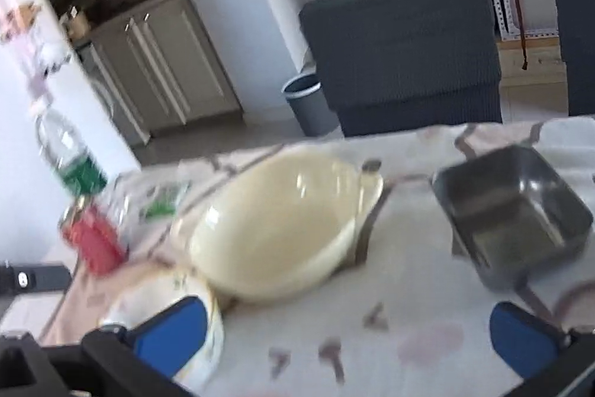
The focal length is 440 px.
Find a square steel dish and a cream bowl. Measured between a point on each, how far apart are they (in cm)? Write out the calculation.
Square steel dish: pixel (515, 218), depth ~ 39.3 cm
Cream bowl: pixel (282, 226), depth ~ 48.7 cm
Gap across the image ~ 23.0 cm
Depth gap = 48.7 - 39.3 = 9.4 cm
Total distance = sqrt(gap across the image**2 + depth gap**2) = sqrt(23.0**2 + 9.4**2) = 24.8 cm
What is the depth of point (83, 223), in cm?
48.9
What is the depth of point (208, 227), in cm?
45.5
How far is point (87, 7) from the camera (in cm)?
264.3
